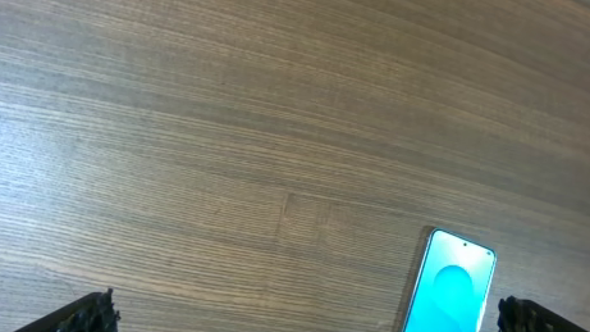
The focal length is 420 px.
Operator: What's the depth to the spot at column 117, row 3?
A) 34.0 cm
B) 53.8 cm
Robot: A
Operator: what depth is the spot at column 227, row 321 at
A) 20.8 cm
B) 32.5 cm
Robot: B
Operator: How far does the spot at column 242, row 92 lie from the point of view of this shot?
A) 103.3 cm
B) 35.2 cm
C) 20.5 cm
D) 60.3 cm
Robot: B
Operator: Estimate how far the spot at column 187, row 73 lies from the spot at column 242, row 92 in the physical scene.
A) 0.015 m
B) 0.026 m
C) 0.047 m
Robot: C
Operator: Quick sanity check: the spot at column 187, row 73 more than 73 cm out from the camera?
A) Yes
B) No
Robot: B
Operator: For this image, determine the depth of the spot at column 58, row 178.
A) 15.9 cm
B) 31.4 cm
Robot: B
